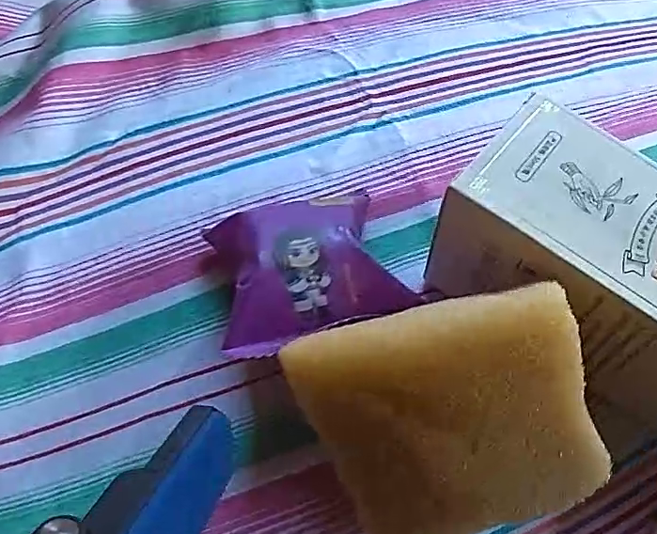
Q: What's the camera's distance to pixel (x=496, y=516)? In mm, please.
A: 121 millimeters
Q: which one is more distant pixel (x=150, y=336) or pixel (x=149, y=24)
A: Pixel (x=149, y=24)
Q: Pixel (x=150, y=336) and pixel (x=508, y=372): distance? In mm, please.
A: 113 millimeters
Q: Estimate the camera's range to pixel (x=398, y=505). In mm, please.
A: 124 millimeters
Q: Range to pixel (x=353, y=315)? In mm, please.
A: 151 millimeters
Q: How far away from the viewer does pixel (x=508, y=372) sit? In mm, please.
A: 116 millimeters
